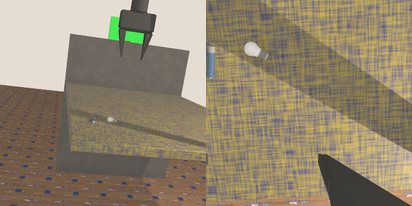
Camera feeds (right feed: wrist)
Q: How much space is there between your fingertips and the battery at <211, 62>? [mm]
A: about 248 millimeters
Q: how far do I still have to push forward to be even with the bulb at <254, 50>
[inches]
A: about 8.7 inches
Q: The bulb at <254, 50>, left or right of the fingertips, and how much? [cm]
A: left by 2.5 centimeters
